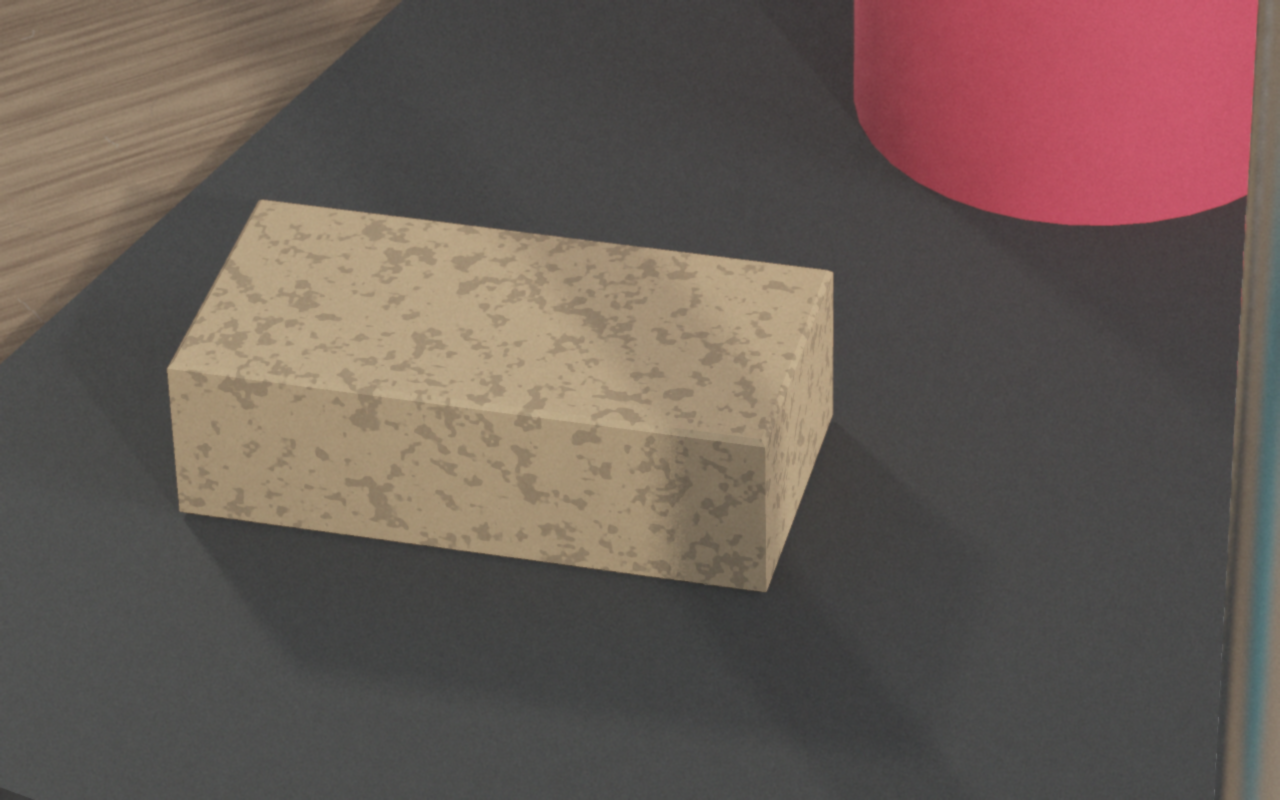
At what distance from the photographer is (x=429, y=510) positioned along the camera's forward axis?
0.822 metres

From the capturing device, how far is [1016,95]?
2.894 feet

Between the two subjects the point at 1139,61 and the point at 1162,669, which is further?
the point at 1139,61

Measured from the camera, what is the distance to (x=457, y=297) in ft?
2.725

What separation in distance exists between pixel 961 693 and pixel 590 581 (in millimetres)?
61

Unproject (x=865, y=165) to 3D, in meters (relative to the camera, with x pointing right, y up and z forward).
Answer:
(0.038, 0.039, 0.909)

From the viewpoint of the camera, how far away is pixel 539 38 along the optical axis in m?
0.943

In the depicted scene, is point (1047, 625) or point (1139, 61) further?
point (1139, 61)

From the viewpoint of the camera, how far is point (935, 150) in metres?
0.898

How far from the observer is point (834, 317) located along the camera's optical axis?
0.874 m

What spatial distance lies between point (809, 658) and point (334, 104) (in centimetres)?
17.1

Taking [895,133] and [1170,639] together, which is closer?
[1170,639]

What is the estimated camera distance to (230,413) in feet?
2.692

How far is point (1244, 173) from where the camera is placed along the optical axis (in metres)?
0.897

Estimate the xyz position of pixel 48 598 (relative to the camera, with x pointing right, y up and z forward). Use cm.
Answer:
(-8.9, -3.0, 81.9)

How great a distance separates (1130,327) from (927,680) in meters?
0.096

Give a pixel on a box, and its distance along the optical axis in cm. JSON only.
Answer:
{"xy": [505, 394], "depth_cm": 81.0}

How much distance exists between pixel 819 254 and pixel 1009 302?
3.3cm
